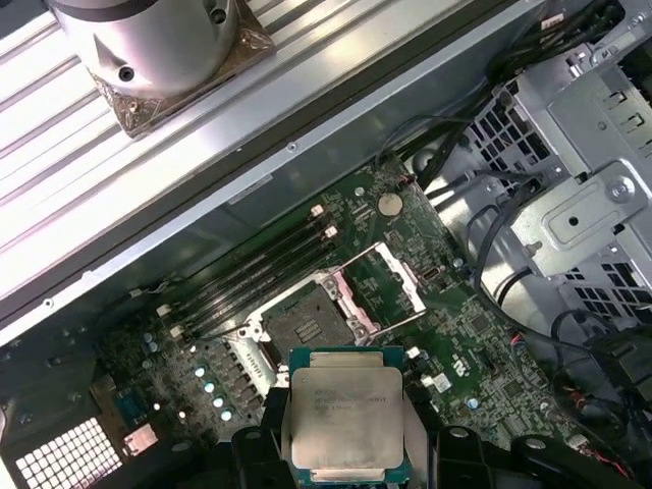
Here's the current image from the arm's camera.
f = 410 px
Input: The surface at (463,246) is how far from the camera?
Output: 346 millimetres.
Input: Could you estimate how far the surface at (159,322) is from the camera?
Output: 337 millimetres.
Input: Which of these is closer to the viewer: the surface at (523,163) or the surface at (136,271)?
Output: The surface at (136,271).
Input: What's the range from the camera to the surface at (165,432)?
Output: 317 millimetres.
